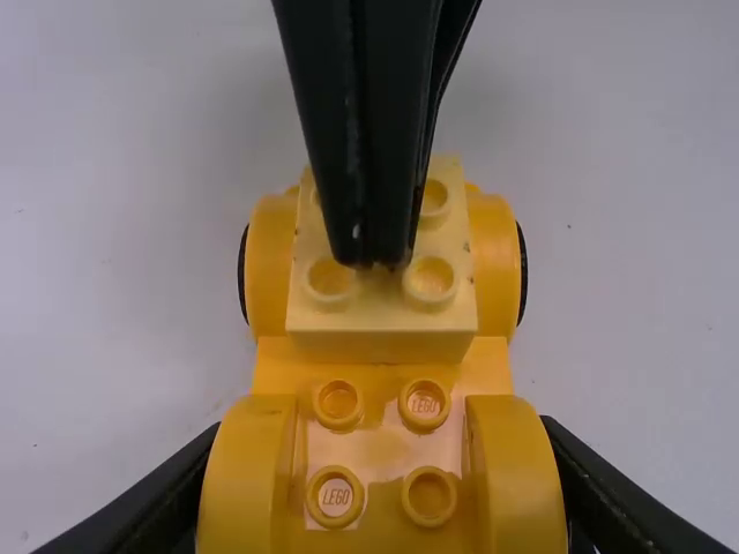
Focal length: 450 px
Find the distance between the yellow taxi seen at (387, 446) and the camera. 3.2 inches
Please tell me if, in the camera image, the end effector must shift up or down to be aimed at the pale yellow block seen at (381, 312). up
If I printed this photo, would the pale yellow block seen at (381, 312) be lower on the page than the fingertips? no
